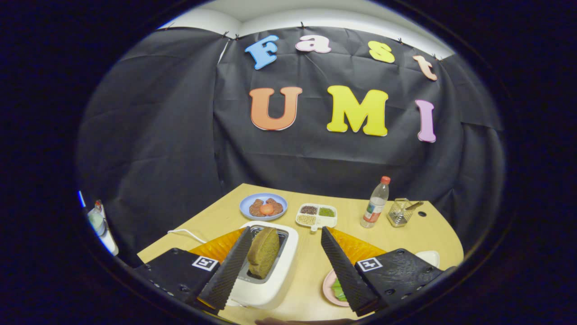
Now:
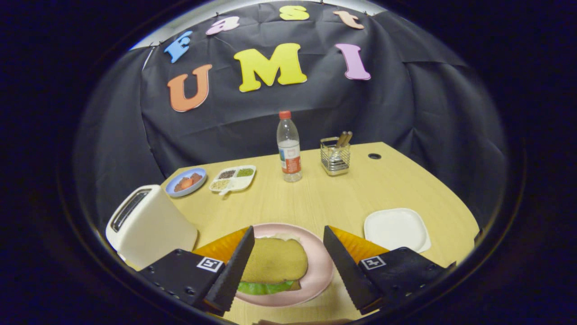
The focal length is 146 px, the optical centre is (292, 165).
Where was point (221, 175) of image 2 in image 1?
[303, 209]
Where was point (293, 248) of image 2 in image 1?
hidden
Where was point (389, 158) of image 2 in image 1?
[431, 217]
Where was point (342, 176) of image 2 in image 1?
[401, 228]
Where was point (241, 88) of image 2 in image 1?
[329, 126]
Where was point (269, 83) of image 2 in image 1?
[355, 129]
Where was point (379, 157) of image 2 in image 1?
[425, 215]
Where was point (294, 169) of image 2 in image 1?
[374, 220]
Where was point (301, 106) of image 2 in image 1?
[377, 159]
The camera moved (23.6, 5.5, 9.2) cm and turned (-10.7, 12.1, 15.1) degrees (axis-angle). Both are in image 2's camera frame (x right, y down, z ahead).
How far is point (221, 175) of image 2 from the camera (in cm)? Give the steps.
In image 1: (303, 209)
Lens distortion: too large to triangulate
Depth: about 51.1 cm
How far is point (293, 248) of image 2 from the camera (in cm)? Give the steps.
In image 1: hidden, so can't triangulate
Depth: about 20.8 cm
